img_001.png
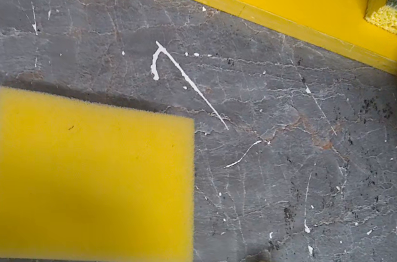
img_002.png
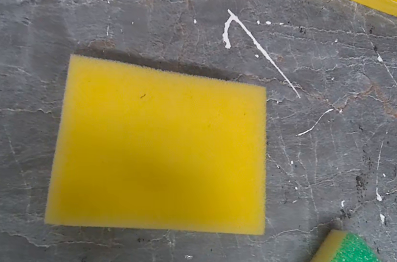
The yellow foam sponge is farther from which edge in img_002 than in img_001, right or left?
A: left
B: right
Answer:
A
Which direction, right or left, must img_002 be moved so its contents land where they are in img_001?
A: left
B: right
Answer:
A
